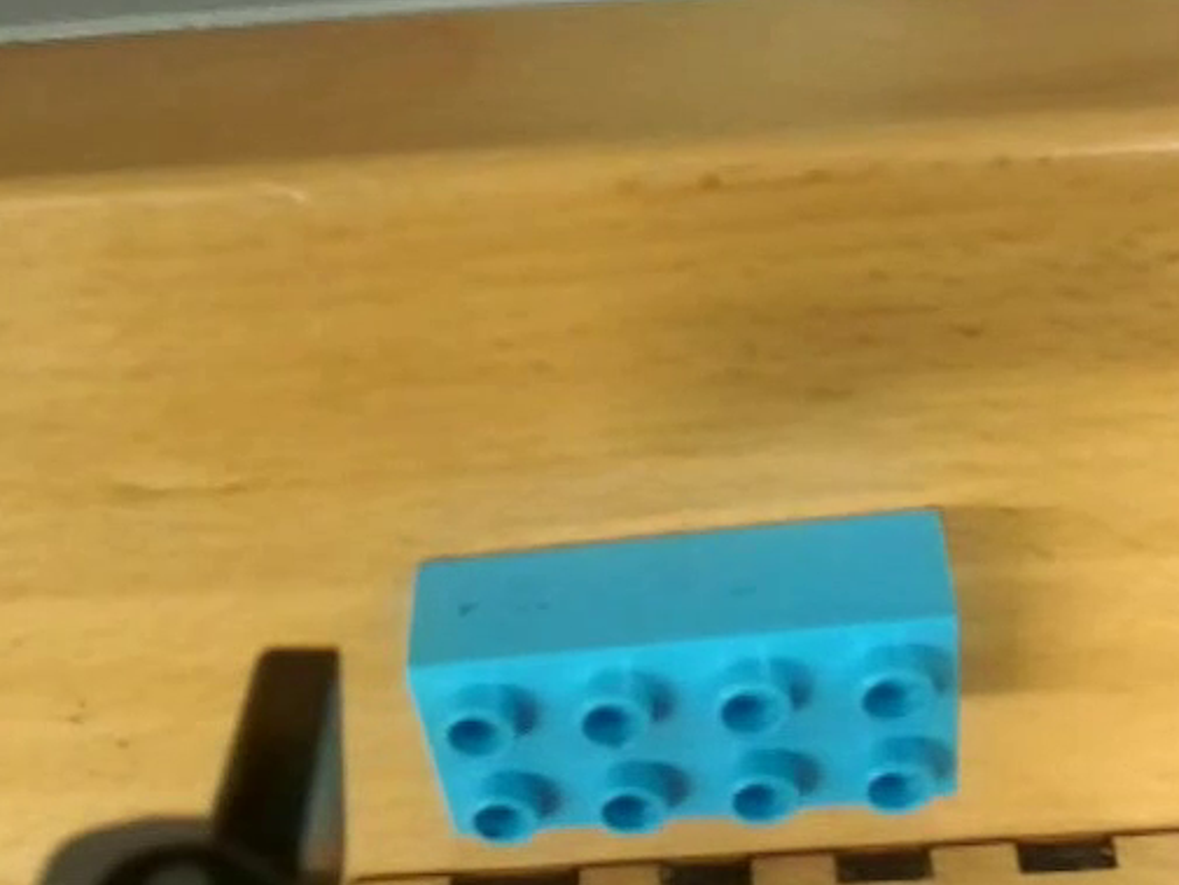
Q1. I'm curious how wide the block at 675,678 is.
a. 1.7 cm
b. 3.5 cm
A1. b

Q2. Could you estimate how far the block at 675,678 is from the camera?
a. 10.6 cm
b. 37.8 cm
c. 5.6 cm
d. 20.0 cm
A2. d

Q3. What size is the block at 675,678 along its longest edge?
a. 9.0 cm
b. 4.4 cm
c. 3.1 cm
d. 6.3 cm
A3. d

